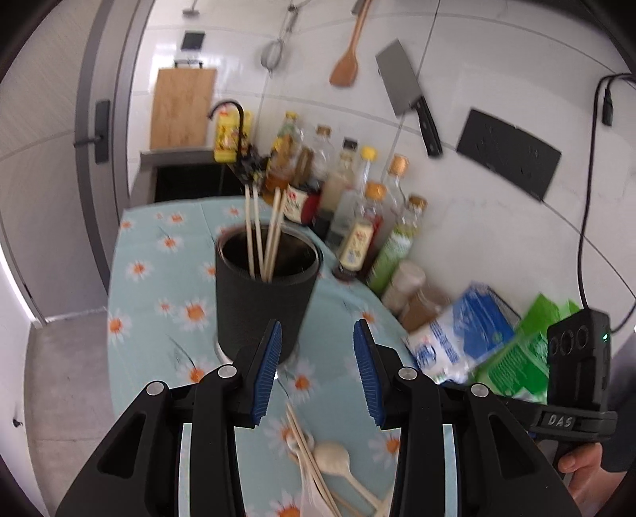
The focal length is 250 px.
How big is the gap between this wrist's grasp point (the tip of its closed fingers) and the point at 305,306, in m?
0.117

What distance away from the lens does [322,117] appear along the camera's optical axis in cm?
60.8

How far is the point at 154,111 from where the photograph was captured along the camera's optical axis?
0.668 m

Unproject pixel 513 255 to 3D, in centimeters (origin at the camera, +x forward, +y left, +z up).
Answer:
(29.4, -30.1, 1.6)

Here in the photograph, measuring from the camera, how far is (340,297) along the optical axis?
0.449 meters

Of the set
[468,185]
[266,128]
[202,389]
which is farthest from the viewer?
[266,128]

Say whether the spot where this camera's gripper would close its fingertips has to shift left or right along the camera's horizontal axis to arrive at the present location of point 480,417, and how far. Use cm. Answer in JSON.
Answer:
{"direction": "right", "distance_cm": 5.1}

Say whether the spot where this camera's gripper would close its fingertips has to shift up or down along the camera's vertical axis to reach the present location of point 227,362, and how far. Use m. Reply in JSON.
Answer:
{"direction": "down", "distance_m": 0.088}

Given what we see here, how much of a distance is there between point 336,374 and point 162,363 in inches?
9.34

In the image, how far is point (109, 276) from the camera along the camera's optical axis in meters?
0.985

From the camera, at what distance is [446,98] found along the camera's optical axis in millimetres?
323

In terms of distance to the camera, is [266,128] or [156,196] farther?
[266,128]

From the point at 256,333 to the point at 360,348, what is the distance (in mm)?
151

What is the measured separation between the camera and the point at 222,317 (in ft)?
0.795

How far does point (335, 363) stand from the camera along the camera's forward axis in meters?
0.332

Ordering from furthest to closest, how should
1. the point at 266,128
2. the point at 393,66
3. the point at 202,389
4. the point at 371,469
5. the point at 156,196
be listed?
the point at 266,128 > the point at 156,196 > the point at 393,66 > the point at 371,469 > the point at 202,389

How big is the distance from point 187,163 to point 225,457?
1.070 m

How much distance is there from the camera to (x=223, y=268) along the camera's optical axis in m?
0.200

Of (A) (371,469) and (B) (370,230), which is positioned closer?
(A) (371,469)

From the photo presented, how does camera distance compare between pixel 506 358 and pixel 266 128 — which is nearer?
pixel 506 358

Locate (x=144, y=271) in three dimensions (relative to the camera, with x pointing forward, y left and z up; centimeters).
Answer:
(36.3, 31.6, -0.9)

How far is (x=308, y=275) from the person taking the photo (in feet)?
0.716

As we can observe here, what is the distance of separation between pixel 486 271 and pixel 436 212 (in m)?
0.140

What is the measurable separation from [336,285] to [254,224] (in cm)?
24.9

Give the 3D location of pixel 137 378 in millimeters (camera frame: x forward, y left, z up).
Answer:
(221, 228, -141)

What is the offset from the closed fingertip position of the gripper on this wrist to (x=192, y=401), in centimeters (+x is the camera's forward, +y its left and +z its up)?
(-6.4, 4.3, -1.2)

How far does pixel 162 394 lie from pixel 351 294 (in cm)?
41.7
